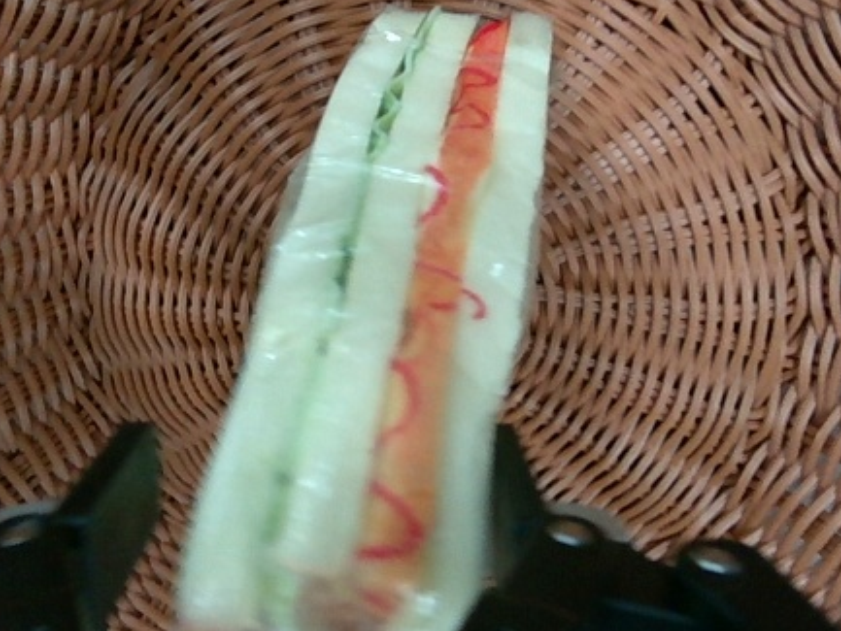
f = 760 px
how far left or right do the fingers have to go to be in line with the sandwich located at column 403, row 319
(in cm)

1.7 to the right

